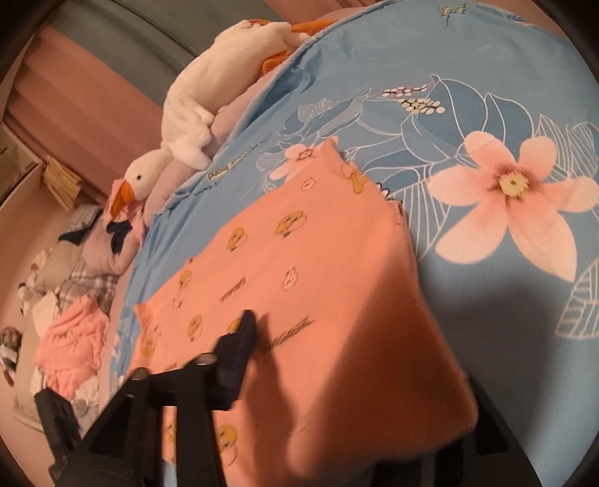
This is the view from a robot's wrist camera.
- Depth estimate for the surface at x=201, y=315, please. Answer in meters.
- Roughly 0.186 m.
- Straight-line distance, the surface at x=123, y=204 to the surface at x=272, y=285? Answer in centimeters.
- Looks like 74.8 cm.
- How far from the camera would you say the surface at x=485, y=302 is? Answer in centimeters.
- About 7.3 cm.
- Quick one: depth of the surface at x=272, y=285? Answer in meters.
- 0.142 m, roughly.
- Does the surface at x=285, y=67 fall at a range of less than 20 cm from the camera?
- No
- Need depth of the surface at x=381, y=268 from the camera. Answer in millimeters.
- Approximately 99 mm.
